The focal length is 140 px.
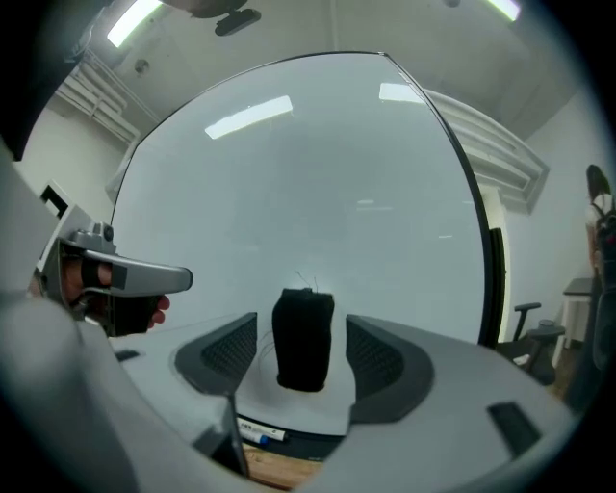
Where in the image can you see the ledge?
(320, 440)

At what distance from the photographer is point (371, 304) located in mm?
158

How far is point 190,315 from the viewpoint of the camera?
196 mm

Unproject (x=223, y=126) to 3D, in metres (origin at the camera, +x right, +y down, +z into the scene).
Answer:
(-0.177, -0.264, 0.246)

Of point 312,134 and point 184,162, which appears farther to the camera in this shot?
point 184,162

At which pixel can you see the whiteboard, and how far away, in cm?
(318,174), 19.1 cm

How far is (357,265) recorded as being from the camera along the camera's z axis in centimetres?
16.8

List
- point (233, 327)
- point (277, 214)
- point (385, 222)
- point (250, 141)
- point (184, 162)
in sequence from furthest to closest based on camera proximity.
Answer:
point (184, 162)
point (250, 141)
point (277, 214)
point (385, 222)
point (233, 327)

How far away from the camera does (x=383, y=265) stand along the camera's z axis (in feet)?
0.533

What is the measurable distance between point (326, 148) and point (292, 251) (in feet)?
0.529

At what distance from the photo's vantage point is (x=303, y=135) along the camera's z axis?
0.204 m

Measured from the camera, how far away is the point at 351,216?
177 millimetres

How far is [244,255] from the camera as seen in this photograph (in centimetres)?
19.4

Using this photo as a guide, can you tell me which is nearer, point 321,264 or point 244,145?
point 321,264

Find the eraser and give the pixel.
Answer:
(305, 338)

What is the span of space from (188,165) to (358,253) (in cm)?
38.4

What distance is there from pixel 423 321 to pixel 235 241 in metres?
0.280

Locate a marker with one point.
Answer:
[260, 437]

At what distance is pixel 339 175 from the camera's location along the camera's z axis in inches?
7.30

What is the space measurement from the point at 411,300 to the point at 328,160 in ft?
0.719

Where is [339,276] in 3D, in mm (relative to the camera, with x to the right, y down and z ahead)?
(43, 38, 170)
